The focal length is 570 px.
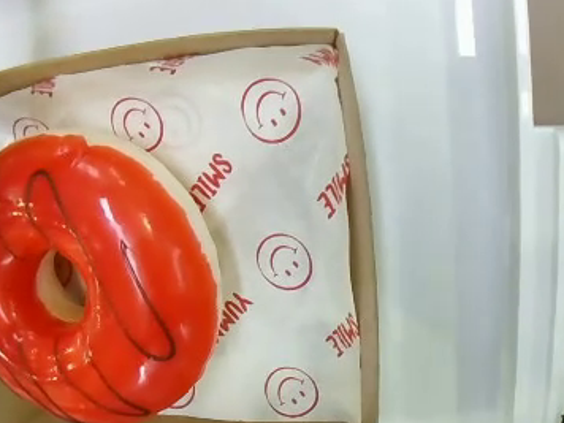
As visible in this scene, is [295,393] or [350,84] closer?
[350,84]

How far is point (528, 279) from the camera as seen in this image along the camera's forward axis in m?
0.135

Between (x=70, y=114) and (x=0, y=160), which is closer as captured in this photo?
(x=0, y=160)

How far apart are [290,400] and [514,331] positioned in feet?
0.246

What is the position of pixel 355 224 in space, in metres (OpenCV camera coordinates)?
(0.020, 0.003, 0.153)

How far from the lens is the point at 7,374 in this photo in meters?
0.161

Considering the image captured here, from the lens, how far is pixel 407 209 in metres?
0.156

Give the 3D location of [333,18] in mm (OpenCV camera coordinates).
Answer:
(13, -53, 151)

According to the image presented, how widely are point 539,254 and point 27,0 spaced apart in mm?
177

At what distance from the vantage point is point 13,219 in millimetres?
154

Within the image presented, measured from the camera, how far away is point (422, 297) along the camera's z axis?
0.160 metres

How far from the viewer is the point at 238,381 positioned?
184mm

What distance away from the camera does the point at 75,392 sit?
155 millimetres

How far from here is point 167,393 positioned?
6.12 inches

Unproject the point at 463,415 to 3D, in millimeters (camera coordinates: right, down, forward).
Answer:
(55, 62, 162)

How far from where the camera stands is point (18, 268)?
0.523 ft

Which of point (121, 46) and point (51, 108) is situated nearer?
point (121, 46)

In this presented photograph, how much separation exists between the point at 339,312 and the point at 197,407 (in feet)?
0.215

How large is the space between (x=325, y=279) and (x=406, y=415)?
51 mm

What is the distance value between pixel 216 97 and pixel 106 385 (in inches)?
3.44

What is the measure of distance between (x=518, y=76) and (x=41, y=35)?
0.485ft
